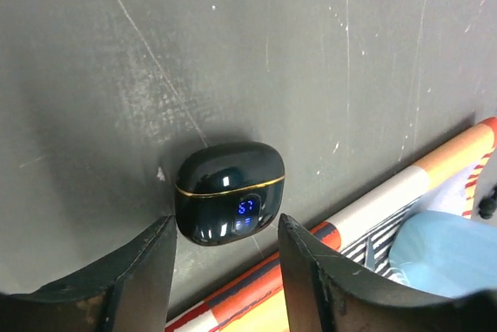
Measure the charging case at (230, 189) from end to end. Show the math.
True size ≈ 4.3 cm
Edges: (230, 143), (230, 242)
Size in the image = 242 − 143 = 99 px
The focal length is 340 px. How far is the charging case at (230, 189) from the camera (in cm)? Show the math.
Distance = focal length × true size ÷ size in the image = 340 × 4.3 ÷ 99 = 14.8 cm
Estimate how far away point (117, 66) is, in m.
0.119
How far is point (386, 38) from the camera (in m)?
0.194
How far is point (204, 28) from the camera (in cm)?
13.2
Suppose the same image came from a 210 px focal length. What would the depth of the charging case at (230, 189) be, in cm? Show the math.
Distance = focal length × true size ÷ size in the image = 210 × 4.3 ÷ 99 = 9.1 cm
